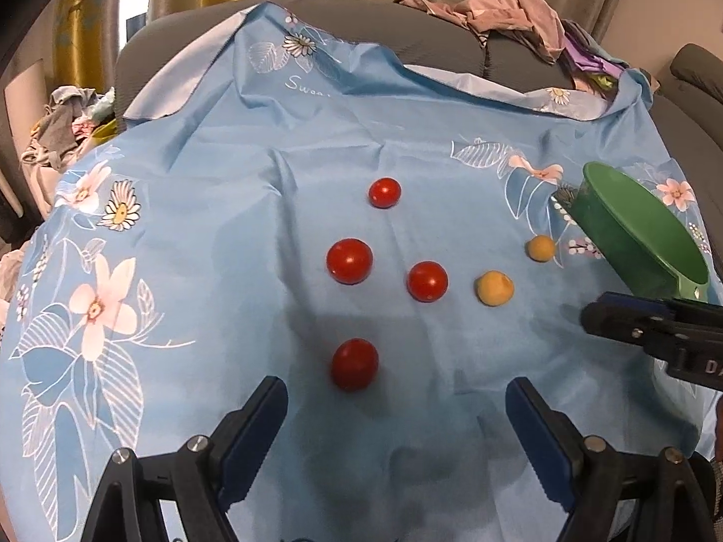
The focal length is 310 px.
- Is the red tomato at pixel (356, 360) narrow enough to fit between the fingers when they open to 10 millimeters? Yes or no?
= No.
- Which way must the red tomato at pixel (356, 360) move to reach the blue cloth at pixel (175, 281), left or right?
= left
